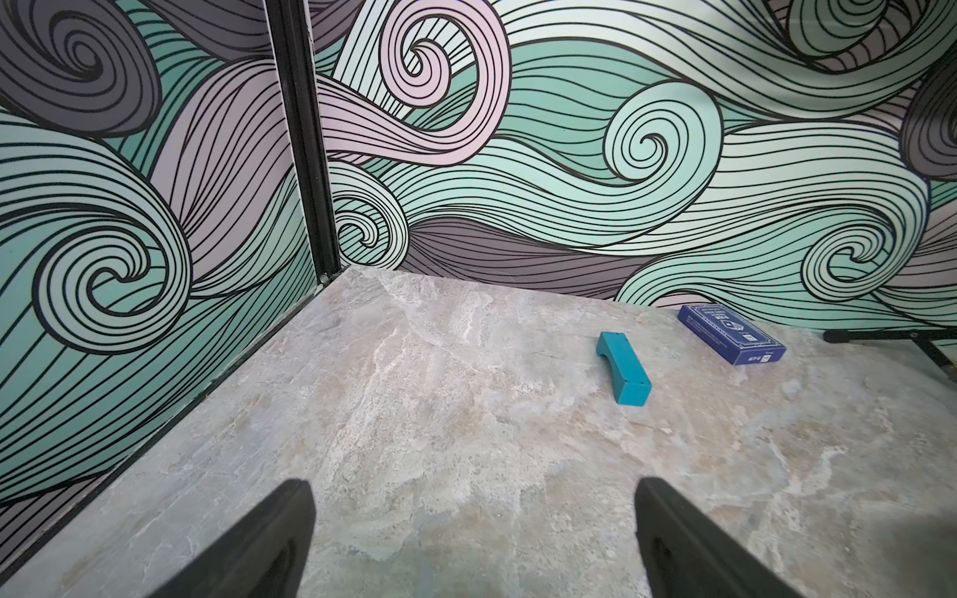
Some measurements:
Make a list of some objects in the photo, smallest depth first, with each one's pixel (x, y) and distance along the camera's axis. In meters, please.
- teal plastic block: [632, 385], 0.296 m
- blue cardboard box: [734, 338], 0.370 m

